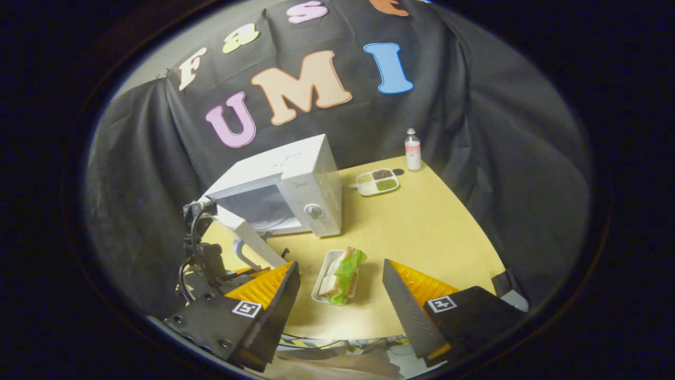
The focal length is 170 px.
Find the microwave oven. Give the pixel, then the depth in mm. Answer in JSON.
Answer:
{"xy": [295, 184], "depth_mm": 368}

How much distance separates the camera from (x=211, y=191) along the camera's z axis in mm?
443

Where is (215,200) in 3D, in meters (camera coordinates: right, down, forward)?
(-0.403, 0.018, 0.455)

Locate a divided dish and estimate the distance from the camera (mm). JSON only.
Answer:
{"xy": [377, 182], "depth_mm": 616}

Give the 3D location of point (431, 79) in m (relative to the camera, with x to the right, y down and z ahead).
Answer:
(0.391, -0.548, 0.462)

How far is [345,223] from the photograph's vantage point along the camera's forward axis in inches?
20.39

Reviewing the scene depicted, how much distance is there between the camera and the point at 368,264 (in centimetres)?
38.0

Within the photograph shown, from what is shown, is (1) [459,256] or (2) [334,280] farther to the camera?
(1) [459,256]

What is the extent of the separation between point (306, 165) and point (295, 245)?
0.29 meters

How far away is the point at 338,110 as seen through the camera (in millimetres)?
607

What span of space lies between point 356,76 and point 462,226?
68.3 cm

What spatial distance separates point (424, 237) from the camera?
15.12 inches

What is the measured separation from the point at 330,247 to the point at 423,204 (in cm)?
31.2

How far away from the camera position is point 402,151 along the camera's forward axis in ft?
2.36

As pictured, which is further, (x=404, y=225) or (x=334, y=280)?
(x=404, y=225)

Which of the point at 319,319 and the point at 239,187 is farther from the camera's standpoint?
the point at 239,187

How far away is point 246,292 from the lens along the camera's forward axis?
0.270 ft

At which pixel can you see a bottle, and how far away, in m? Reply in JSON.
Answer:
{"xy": [413, 151], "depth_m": 0.561}

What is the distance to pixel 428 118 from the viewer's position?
59.6 cm

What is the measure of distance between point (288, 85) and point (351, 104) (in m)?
0.28
